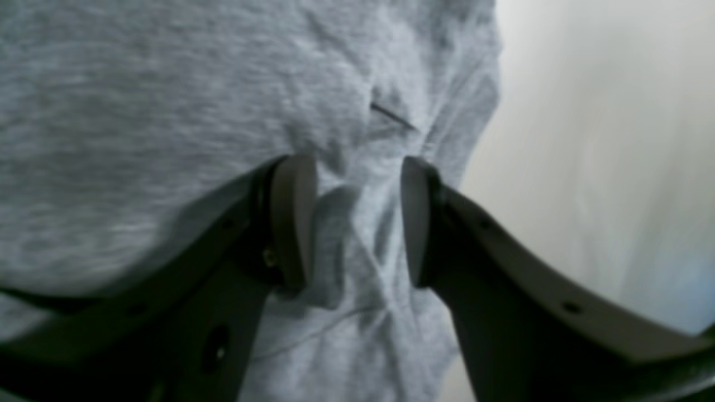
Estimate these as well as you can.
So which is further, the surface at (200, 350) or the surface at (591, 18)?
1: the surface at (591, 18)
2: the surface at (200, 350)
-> 1: the surface at (591, 18)
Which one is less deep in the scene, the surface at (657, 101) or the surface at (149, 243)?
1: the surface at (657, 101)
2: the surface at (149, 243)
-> 2: the surface at (149, 243)
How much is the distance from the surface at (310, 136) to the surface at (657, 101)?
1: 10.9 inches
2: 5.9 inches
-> 1: 10.9 inches
